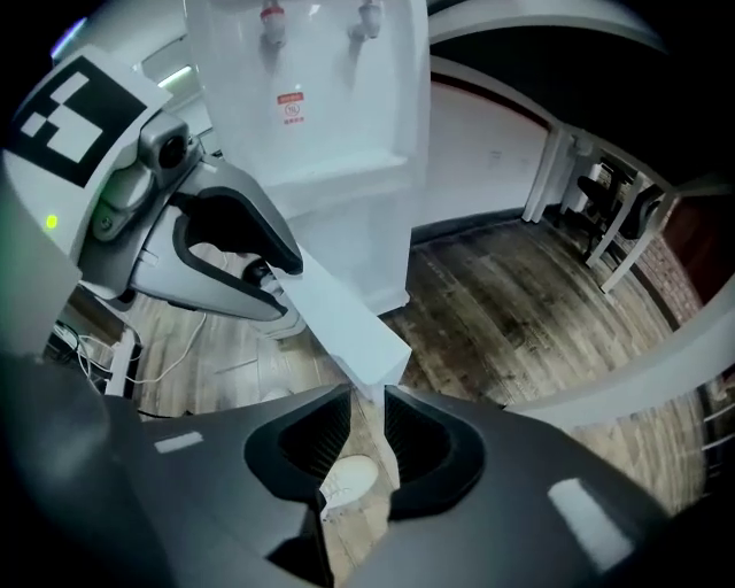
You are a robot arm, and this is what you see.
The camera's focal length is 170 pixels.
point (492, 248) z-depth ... 78 cm
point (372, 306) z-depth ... 56 cm
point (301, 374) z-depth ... 49 cm
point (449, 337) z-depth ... 52 cm
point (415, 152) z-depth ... 23 cm
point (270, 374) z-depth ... 49 cm
